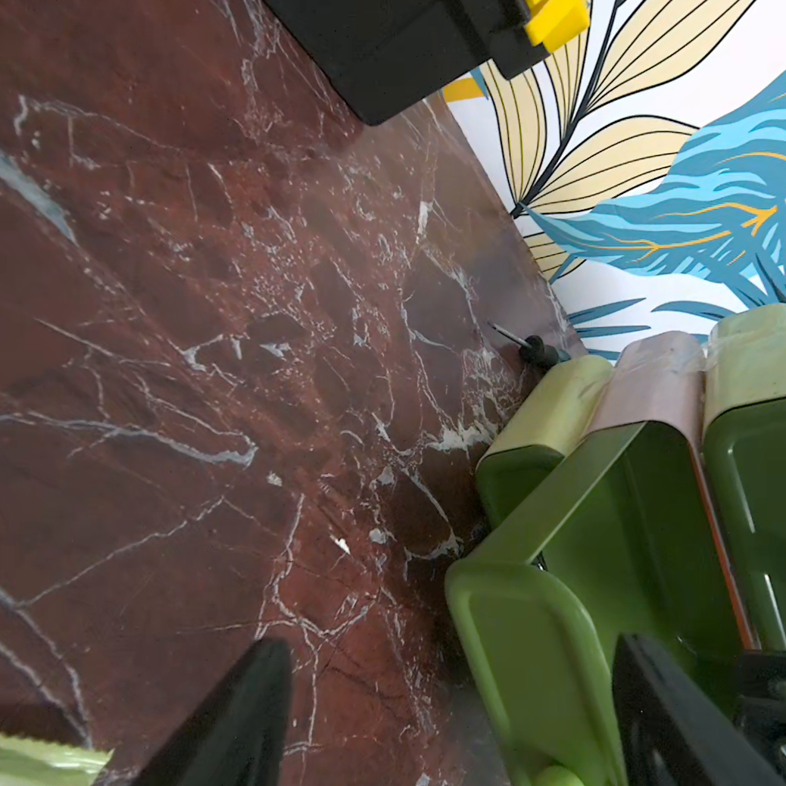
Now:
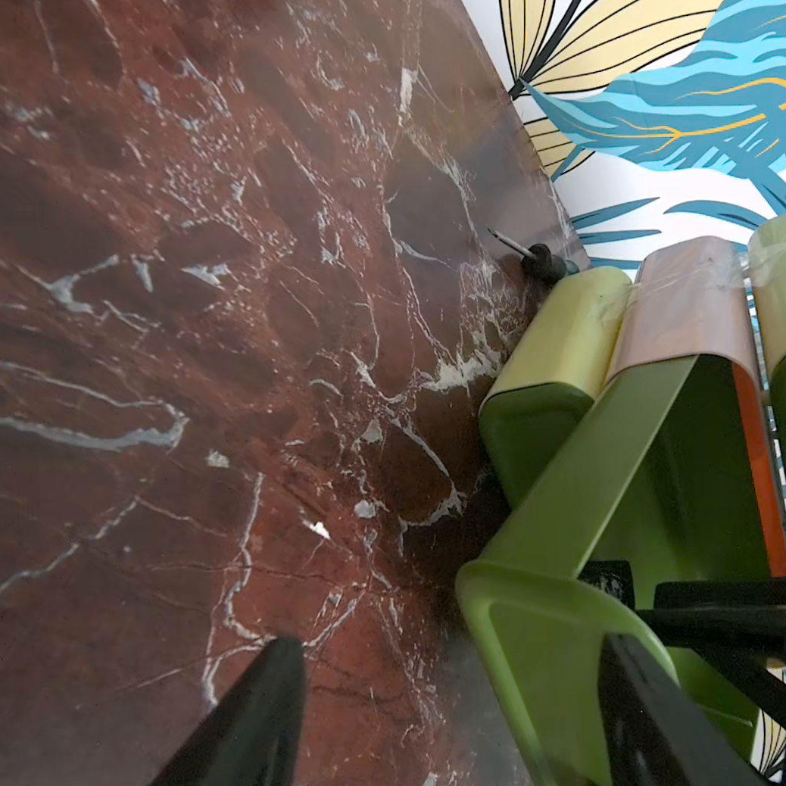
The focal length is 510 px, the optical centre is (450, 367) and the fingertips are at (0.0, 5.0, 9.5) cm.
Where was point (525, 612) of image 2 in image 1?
[495, 598]
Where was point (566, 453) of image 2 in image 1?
[536, 491]
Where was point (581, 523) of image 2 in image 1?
[540, 529]
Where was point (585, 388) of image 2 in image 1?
[560, 450]
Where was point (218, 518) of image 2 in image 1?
[273, 521]
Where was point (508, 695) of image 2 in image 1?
[484, 683]
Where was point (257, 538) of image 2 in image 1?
[298, 541]
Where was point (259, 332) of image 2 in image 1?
[307, 392]
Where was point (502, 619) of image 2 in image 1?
[478, 609]
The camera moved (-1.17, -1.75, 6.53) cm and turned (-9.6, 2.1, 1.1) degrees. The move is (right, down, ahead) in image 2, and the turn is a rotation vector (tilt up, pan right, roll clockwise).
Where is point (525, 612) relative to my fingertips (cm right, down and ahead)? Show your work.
Match in image 1: (495, 598)
Lens distortion: small
Without the rotation = (495, 598) rotated by (9.6, -2.1, -1.1) degrees = (477, 500)
Shift in y = 500 − 612 = -112 px
Pixels from centre = 500 − 367 = 133 px
Depth = (focal length × move down − pixels from centre × move ahead) ÷ shift = (510 × (-1.75) − 133 × 6.53) ÷ (-112) = (-892.5 − 868.49) ÷ (-112) = -1760.99 ÷ (-112) = 15.7 cm
Right of the camera ≈ 2.3 cm
Down from the camera ≈ 7.0 cm
From the fingertips = (right, down, depth) − fingertips = (2.3, 7.0, 15.7) − (0.0, 5.0, 9.5) = (2.3, 2.0, 6.2) cm
Between the fingers? no
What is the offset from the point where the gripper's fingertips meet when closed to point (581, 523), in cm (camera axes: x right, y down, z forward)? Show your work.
Match in image 1: (540, 529)
Lens distortion: small
Without the rotation = (540, 529) rotated by (9.6, -2.1, -1.1) degrees = (520, 437)
Shift in y = 437 − 523 = -86 px
Pixels from centre = 437 − 367 = 70 px
Depth = (focal length × move down − pixels from centre × move ahead) ÷ shift = (510 × (-1.75) − 70 × 6.53) ÷ (-86) = (-892.5 − 457.1) ÷ (-86) = -1349.6 ÷ (-86) = 15.7 cm
Right of the camera ≈ 4.0 cm
Down from the camera ≈ 4.5 cm
From the fingertips = (right, down, depth) − fingertips = (4.0, 4.5, 15.7) − (0.0, 5.0, 9.5) = (4.0, -0.5, 6.2) cm
Between the fingers? no
